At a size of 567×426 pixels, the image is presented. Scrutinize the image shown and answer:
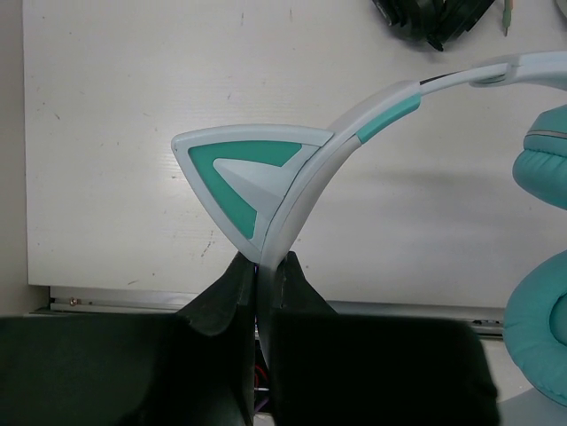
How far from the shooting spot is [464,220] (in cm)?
46.1

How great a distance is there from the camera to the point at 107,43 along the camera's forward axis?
0.47 metres

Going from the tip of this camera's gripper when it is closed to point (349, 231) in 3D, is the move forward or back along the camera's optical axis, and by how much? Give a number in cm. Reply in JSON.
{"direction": "forward", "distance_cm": 32.0}

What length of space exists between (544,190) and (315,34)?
0.40 m

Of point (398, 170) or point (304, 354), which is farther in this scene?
point (398, 170)

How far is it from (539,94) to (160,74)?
49.8 cm

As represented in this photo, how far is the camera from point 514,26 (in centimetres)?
44.2

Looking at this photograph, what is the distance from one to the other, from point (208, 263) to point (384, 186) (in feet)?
0.85

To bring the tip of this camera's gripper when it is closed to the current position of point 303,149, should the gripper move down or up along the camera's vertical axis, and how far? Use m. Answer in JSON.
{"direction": "up", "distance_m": 0.038}

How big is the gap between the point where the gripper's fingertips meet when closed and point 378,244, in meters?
0.35

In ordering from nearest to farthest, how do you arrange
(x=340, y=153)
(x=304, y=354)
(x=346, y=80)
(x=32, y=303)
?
(x=304, y=354) < (x=340, y=153) < (x=346, y=80) < (x=32, y=303)

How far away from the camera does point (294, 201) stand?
118 millimetres

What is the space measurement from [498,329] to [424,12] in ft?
1.36

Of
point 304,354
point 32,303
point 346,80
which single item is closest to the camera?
point 304,354

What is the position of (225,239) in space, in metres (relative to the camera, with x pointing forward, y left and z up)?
(0.477, 0.079, -0.031)

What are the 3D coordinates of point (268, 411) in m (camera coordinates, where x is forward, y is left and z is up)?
(0.486, 0.021, -0.274)

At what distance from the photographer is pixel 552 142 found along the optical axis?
12.5 centimetres

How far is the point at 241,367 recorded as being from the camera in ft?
0.25

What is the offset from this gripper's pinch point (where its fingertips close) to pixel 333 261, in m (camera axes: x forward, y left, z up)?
(0.324, -0.074, -0.044)

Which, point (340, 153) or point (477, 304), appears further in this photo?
point (477, 304)

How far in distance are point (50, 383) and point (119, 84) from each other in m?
0.52

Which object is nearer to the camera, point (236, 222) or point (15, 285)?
point (236, 222)

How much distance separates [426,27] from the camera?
395 millimetres

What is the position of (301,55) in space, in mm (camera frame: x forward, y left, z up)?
(456, -24, 211)

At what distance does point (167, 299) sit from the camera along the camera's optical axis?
1.616 feet

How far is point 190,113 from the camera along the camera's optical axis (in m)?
0.47

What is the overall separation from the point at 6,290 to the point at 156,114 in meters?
0.31
